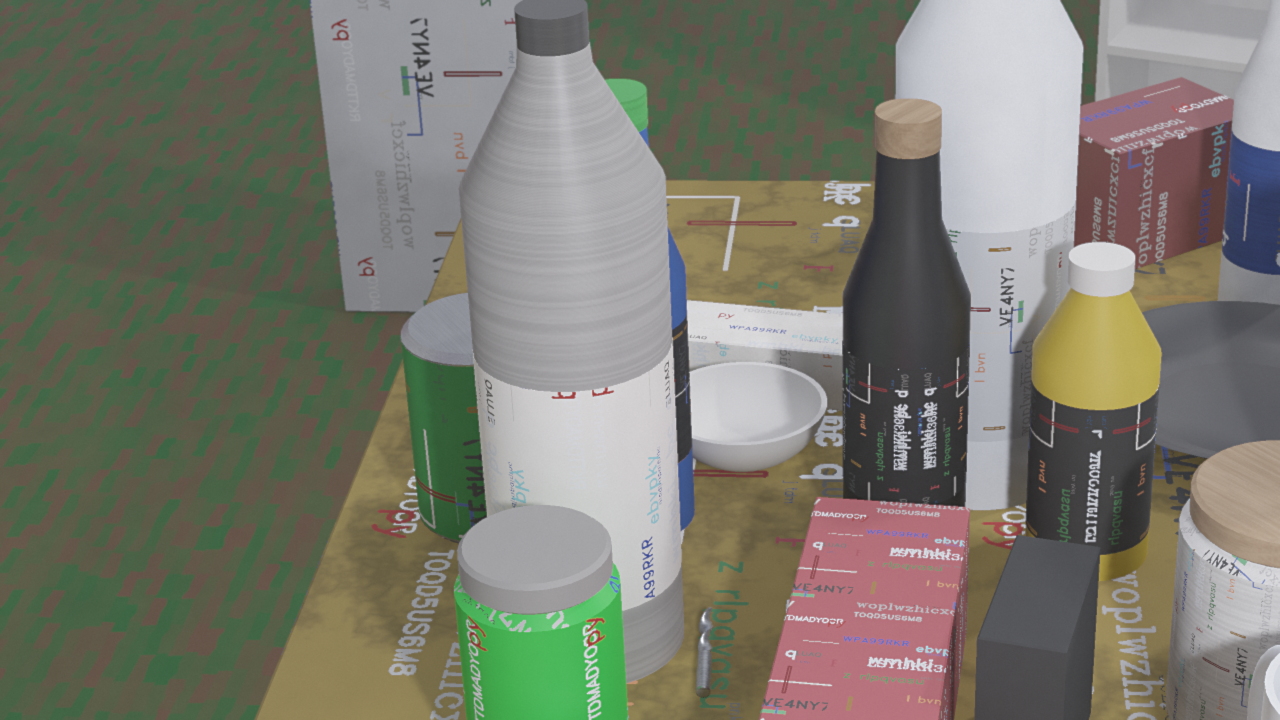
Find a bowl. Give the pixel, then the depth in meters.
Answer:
(752, 414), 1.267 meters

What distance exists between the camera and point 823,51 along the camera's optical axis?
364.9 centimetres

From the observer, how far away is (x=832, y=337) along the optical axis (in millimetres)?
1281

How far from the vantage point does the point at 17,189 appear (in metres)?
3.31

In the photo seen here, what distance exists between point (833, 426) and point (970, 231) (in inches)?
7.41

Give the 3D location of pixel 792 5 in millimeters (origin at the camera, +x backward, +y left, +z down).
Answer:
(-3839, -250, -581)

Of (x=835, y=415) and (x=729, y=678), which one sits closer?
(x=729, y=678)

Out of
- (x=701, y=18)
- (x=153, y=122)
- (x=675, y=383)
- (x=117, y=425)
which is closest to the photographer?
(x=675, y=383)

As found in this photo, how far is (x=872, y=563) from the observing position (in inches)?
40.24

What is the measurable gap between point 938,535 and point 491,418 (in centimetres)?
20.5

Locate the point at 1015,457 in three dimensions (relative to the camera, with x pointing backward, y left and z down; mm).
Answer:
(-1173, -188, 49)

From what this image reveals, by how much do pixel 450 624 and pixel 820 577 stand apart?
20.0 centimetres

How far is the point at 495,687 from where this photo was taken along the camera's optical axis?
3.154 feet

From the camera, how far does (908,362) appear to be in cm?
107.8

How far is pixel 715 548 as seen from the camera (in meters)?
1.17

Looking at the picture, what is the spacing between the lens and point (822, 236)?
1.48 meters

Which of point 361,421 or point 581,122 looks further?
point 361,421

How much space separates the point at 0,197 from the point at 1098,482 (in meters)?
2.47
